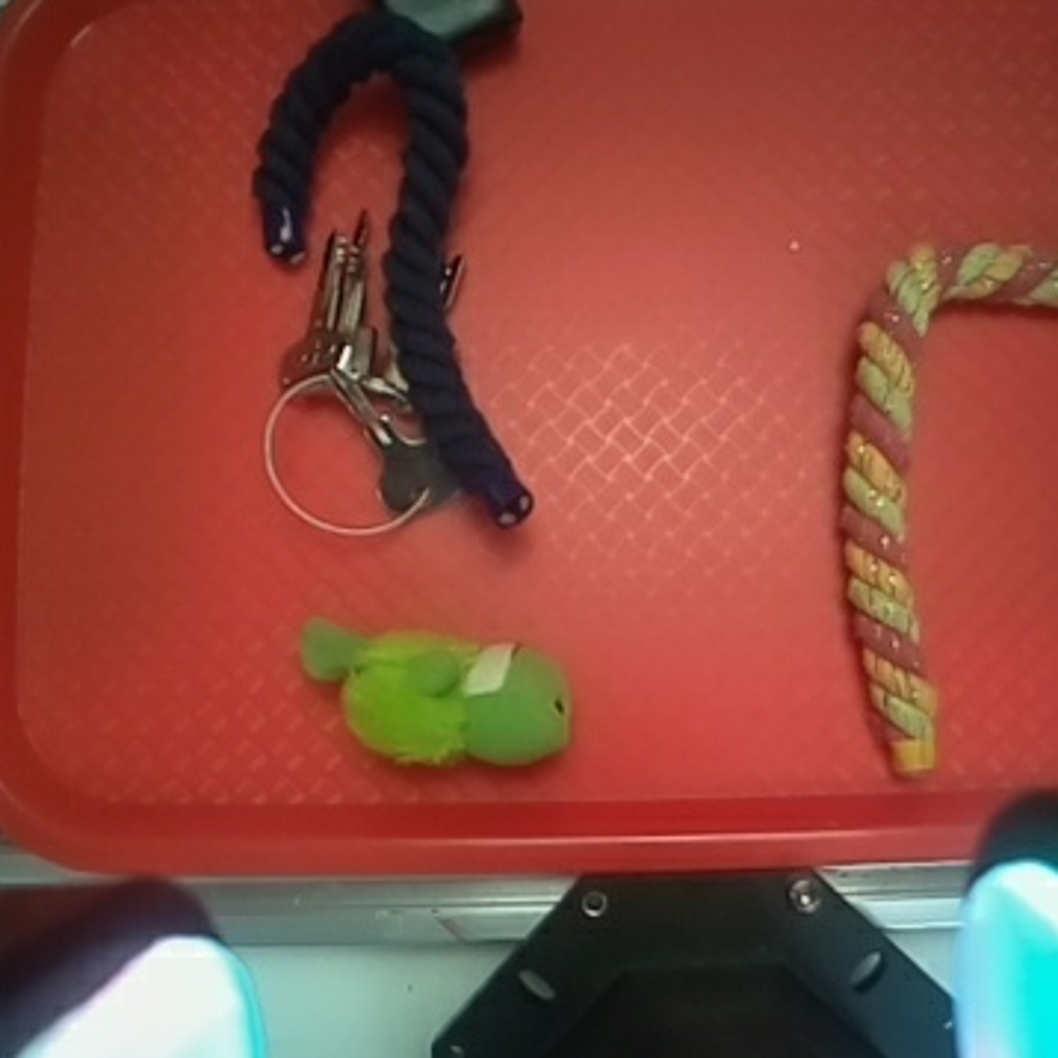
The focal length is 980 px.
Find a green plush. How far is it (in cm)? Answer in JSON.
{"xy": [427, 698], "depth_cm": 24.8}
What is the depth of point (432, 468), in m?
0.284
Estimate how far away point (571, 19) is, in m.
0.300
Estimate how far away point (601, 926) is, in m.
0.263
